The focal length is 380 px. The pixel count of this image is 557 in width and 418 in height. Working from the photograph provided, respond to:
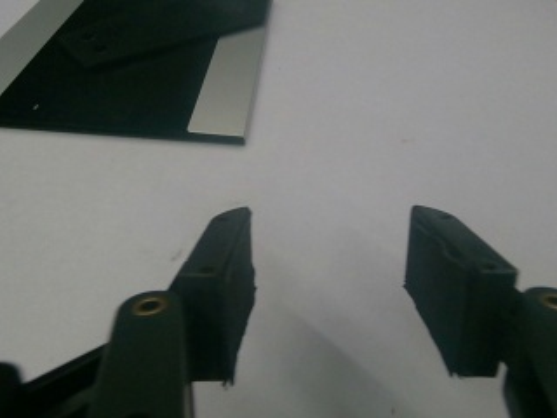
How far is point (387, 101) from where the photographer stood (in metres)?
0.217

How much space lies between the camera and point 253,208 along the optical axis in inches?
6.60

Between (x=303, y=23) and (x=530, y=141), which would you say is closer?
(x=530, y=141)

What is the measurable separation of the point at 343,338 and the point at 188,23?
22.7 centimetres

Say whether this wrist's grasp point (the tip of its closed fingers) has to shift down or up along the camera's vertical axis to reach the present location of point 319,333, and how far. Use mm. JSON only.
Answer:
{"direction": "down", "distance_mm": 36}

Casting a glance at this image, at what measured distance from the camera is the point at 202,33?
24.8 cm

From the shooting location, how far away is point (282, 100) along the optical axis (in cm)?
21.4

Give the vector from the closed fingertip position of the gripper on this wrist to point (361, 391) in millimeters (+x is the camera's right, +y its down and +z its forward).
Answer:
(13, 52, 12)

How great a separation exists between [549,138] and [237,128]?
0.175m

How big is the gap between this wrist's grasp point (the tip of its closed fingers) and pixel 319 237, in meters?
0.048

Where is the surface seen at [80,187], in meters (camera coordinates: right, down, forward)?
(-0.087, -0.010, 0.172)

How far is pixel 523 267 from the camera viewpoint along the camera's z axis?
15.4 cm

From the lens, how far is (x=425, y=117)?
0.210 meters

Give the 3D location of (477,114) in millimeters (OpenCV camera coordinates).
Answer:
(117, -56, 214)

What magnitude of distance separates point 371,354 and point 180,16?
24.7 centimetres

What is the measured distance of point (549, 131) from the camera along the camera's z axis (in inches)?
8.21

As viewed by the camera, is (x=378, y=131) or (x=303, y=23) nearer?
(x=378, y=131)

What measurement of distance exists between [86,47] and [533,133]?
0.268 m

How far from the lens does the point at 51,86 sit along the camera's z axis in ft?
0.697

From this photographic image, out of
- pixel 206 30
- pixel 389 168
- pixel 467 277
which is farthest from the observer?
pixel 206 30

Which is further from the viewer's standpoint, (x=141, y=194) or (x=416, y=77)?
(x=416, y=77)

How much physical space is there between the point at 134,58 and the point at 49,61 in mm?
48

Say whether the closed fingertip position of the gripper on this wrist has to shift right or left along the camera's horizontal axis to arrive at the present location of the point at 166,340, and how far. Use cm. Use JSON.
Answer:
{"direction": "left", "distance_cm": 3.2}

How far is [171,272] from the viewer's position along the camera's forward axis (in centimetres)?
14.7

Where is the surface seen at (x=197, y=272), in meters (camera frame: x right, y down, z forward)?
(-0.015, 0.012, 0.072)

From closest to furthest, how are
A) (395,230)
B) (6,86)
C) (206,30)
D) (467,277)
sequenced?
(467,277) → (395,230) → (6,86) → (206,30)

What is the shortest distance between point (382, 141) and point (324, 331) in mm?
107
